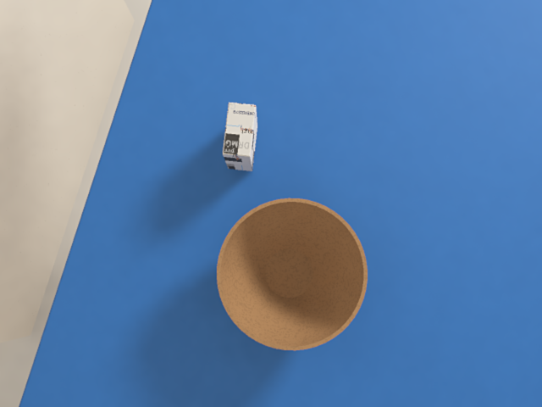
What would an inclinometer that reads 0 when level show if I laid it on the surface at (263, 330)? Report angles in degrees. 68 degrees.
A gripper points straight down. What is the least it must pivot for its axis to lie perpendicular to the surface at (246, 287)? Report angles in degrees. 54 degrees.
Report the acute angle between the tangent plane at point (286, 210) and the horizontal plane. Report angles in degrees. 69 degrees.
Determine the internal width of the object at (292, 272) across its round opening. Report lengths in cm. 12.3 cm.
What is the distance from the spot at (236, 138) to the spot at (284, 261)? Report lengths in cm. 13.3 cm.
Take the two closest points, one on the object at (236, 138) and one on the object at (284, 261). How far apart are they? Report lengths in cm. 4.3 cm.
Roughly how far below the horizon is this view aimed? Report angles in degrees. 82 degrees.
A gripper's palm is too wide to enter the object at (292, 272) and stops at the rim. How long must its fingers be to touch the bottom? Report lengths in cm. 6.7 cm.
